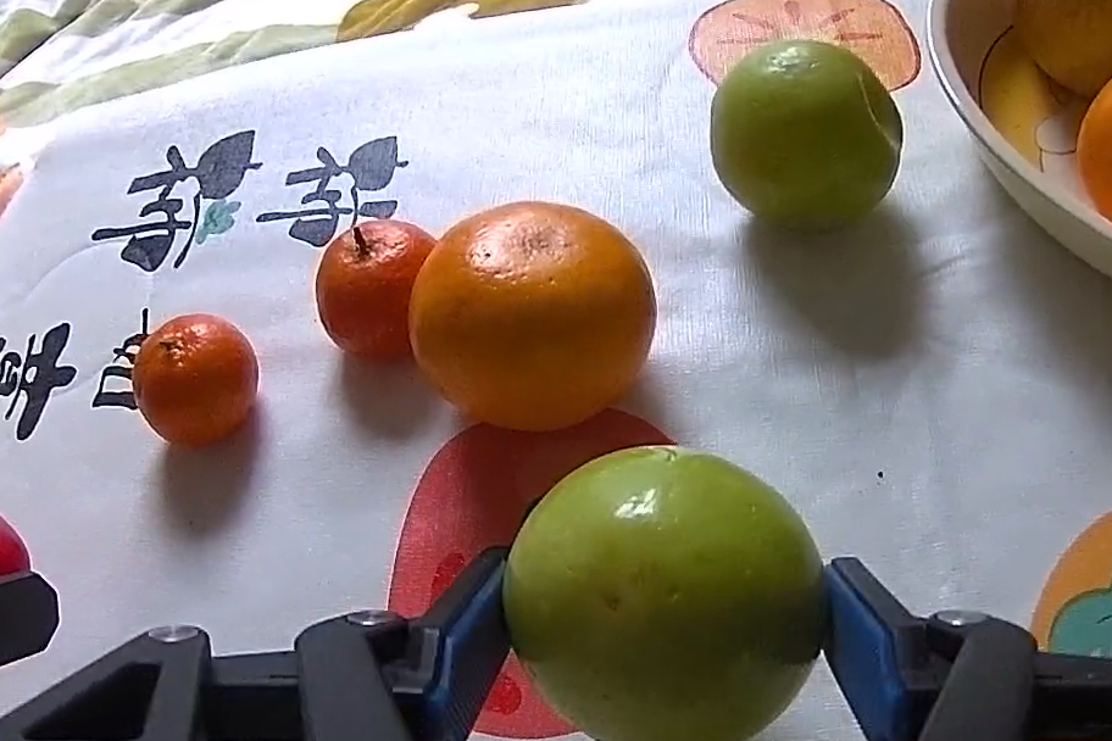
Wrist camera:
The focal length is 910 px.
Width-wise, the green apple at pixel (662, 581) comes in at 5 centimetres.
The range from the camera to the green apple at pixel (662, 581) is 12 centimetres.
